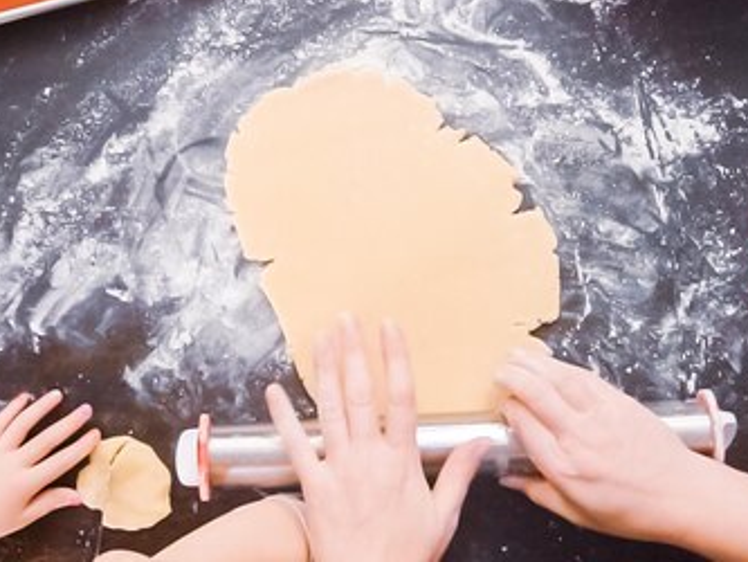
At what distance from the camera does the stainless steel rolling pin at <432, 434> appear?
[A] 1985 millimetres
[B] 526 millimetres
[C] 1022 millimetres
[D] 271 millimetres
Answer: C
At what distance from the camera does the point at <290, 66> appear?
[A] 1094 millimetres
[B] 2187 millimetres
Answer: A
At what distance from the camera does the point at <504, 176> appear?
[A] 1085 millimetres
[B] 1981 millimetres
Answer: A
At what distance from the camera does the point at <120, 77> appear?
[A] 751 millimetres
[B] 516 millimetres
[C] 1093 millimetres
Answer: C
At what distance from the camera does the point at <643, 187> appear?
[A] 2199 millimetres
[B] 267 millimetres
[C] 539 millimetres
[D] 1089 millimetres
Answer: D
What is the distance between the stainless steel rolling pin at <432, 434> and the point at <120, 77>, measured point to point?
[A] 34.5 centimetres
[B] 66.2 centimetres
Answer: A
